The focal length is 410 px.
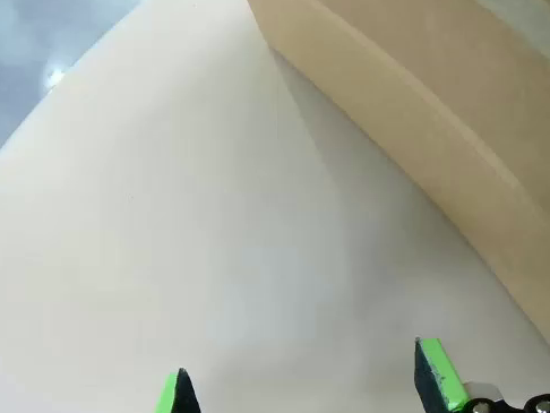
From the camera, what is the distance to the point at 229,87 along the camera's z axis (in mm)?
281

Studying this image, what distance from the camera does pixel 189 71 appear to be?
29.0cm

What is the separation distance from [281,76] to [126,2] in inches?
62.23

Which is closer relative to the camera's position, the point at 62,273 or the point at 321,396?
the point at 321,396

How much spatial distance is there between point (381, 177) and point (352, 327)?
93 mm

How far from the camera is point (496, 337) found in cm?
21.5

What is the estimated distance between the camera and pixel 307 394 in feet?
0.75

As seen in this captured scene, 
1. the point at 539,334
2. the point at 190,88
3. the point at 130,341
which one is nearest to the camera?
the point at 539,334

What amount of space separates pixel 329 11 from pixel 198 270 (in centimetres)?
17.6

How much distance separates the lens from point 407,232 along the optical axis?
0.781 feet

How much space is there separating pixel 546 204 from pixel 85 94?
0.33 meters

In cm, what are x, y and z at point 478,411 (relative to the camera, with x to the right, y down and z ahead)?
(5.3, 5.1, 8.7)

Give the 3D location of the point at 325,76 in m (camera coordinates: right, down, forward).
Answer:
(0.029, -0.075, 0.227)

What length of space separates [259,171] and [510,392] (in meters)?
0.21

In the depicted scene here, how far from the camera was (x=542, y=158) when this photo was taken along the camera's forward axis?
95 mm

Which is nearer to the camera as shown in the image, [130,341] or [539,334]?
[539,334]

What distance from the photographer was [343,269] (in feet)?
0.79

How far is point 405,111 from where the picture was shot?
164mm

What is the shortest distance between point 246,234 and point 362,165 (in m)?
0.09

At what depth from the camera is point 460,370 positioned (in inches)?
8.47

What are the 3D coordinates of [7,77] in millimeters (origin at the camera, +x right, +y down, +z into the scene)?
(-1244, -631, 1572)

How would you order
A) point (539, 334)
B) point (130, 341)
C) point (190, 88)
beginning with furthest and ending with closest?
1. point (190, 88)
2. point (130, 341)
3. point (539, 334)
